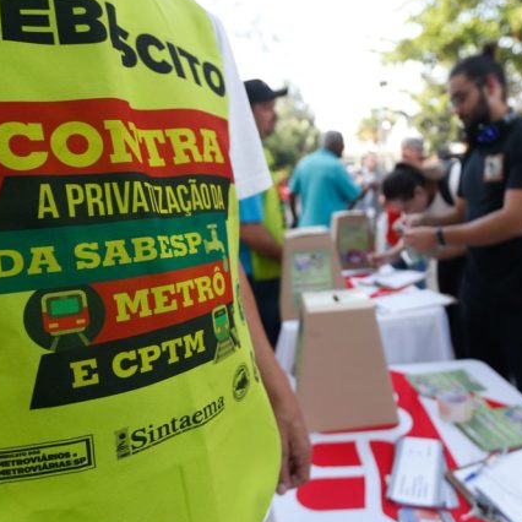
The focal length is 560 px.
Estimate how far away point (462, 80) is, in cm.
193.4
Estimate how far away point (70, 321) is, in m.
0.693
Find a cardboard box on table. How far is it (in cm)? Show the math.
Location: (342, 364)
Edge pixels: (330, 292), (353, 428)
Span in pixels = sqrt((353 - 330)**2 + (428 - 292)**2) = 138 px
True span ~ 34.5 cm
Depth = focal length * true span / span in pixels = 560 * 34.5 / 138 = 140.0 cm
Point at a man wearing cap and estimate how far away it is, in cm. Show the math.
Location: (264, 219)
Edge pixels: (261, 80), (273, 344)
Span in pixels = sqrt((273 - 261)**2 + (344 - 80)**2) = 264 px
True span ~ 110.3 cm
Depth = focal length * true span / span in pixels = 560 * 110.3 / 264 = 234.0 cm
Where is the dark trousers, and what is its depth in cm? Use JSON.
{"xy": [515, 331], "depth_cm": 188.6}
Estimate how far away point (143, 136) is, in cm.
73.6
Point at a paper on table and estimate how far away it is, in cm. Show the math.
Location: (412, 300)
Edge pixels: (374, 302), (452, 298)
Span in pixels = sqrt((452 - 374)**2 + (302 - 298)**2) = 78 px
True span ~ 30.9 cm
Depth = focal length * true span / span in pixels = 560 * 30.9 / 78 = 221.8 cm
